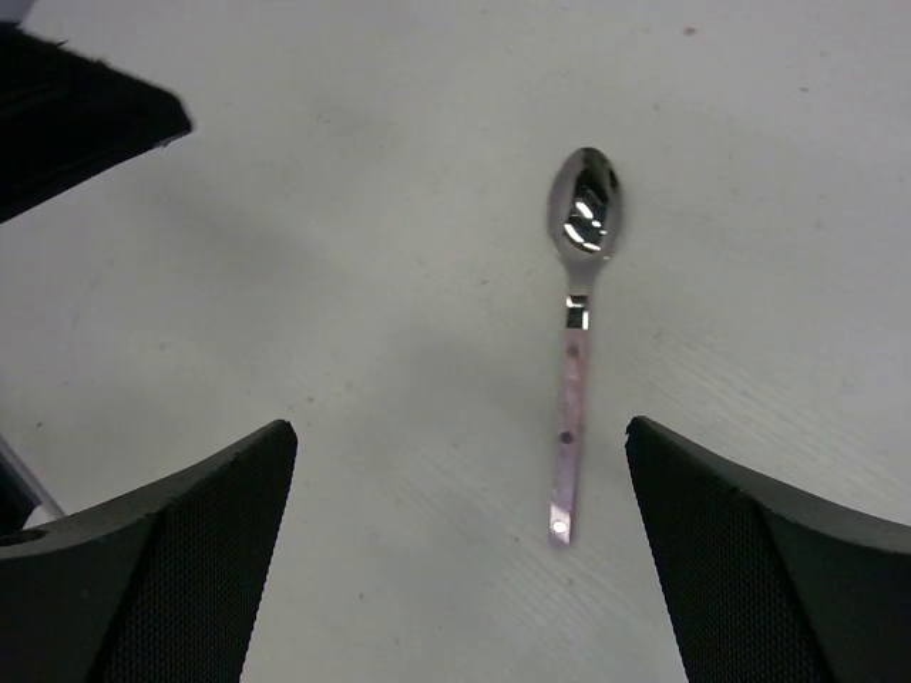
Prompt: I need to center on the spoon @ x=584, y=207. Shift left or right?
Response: right

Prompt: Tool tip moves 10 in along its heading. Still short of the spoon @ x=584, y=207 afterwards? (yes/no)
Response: no

